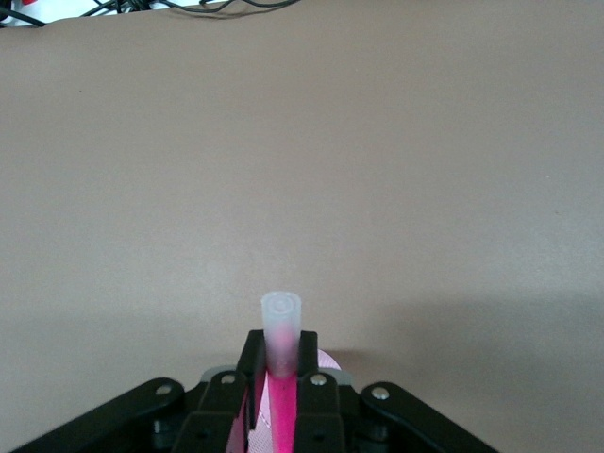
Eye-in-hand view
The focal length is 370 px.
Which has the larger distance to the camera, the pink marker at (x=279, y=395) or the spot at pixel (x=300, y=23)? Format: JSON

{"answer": "spot at pixel (x=300, y=23)"}

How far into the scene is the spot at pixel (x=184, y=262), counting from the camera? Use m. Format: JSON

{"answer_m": 0.353}

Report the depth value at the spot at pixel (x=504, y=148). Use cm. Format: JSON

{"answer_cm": 32.9}

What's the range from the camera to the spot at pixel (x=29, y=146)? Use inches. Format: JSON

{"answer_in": 15.8}

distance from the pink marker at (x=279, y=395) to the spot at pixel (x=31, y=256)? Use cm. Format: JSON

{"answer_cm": 35.6}

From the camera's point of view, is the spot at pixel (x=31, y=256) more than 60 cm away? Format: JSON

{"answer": false}

